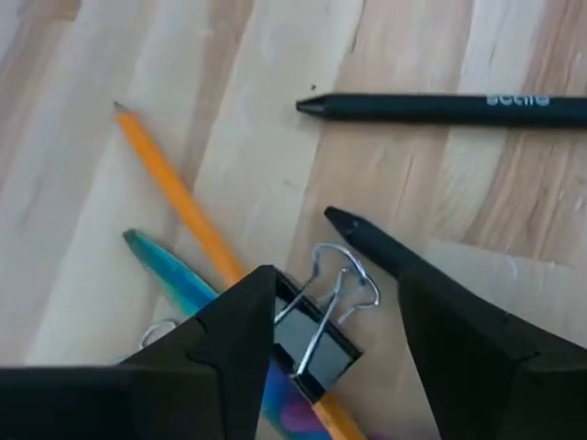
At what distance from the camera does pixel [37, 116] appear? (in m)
0.185
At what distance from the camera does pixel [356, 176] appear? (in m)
0.139
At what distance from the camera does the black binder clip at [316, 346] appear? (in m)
0.123
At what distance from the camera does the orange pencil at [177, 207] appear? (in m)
0.151
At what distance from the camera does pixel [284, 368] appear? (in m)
0.123
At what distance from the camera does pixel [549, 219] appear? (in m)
0.119
